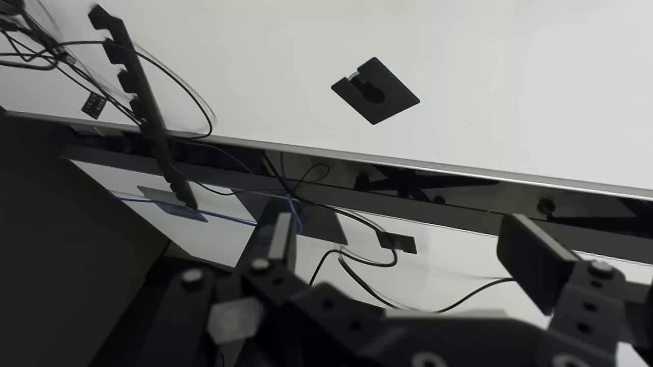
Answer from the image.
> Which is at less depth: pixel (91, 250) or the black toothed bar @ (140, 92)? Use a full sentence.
Looking at pixel (91, 250) and the black toothed bar @ (140, 92), the camera sits closer to the black toothed bar @ (140, 92).
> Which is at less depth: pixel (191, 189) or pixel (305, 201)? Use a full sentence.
Looking at pixel (191, 189) and pixel (305, 201), the camera sits closer to pixel (305, 201).
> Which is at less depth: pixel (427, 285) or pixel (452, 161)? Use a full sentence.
Looking at pixel (427, 285) and pixel (452, 161), the camera sits closer to pixel (452, 161).
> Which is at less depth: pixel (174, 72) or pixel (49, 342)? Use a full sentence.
Looking at pixel (174, 72) and pixel (49, 342), the camera sits closer to pixel (174, 72).
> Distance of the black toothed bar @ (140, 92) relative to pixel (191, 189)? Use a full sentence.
The vector from pixel (191, 189) to the black toothed bar @ (140, 92) has a length of 0.348 m.
